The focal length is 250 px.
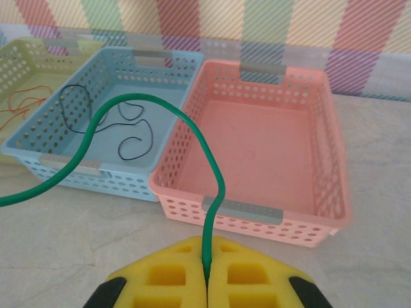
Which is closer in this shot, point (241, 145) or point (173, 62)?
point (241, 145)

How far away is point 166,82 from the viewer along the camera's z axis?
1.703 ft

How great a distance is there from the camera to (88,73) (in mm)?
461

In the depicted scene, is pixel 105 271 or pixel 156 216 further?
pixel 156 216

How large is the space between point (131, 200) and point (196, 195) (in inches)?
5.31

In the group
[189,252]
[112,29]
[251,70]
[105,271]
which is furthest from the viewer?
[112,29]

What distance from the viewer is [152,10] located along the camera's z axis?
1.687 ft

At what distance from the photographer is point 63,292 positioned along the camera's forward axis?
10.96 inches

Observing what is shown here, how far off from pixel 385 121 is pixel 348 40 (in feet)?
0.54

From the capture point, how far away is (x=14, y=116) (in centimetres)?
48.4

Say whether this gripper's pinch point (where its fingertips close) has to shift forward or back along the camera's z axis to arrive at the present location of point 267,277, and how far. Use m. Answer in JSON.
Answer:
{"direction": "back", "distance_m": 0.028}

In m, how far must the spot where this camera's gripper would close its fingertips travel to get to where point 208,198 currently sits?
0.17

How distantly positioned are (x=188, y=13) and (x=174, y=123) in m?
0.29

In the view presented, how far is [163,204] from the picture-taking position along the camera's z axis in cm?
30.2

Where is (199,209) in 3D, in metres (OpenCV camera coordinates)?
(-0.003, 0.062, 0.287)

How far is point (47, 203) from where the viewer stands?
35.6 cm

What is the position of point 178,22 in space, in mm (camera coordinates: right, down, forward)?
(-50, -274, 519)

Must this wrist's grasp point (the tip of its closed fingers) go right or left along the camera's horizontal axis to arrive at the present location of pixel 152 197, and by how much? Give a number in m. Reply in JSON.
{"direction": "left", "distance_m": 0.069}

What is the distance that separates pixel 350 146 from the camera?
415 millimetres

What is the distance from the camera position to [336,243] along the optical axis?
307 mm

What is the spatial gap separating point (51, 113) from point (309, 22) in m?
0.47

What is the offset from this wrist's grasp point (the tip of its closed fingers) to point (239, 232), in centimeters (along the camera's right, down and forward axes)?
(4.5, 6.1, 21.9)

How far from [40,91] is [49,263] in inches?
15.64

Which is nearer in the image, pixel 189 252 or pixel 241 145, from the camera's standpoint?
pixel 189 252

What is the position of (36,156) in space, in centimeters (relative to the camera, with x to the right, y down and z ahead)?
(-19.9, 0.2, 30.1)

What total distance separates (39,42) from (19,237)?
424 mm

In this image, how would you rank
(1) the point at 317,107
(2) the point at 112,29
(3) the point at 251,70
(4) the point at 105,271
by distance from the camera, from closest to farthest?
(4) the point at 105,271
(1) the point at 317,107
(3) the point at 251,70
(2) the point at 112,29
